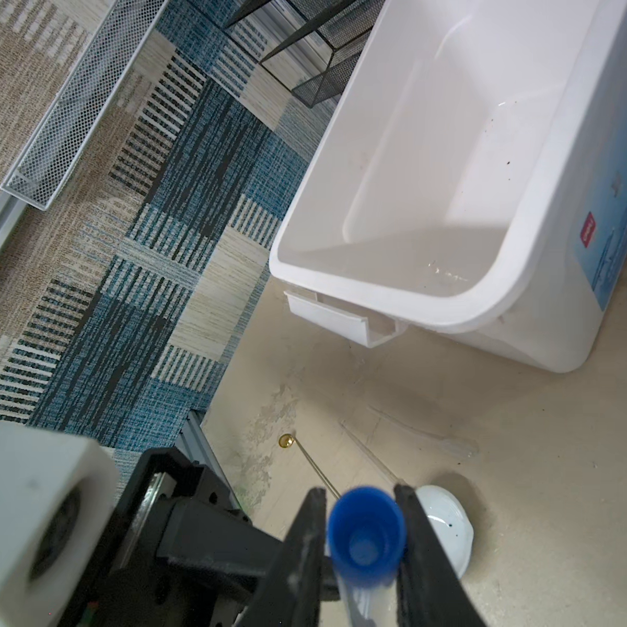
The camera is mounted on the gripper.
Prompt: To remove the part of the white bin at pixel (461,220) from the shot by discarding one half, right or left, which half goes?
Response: right

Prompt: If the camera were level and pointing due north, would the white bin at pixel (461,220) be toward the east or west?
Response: east

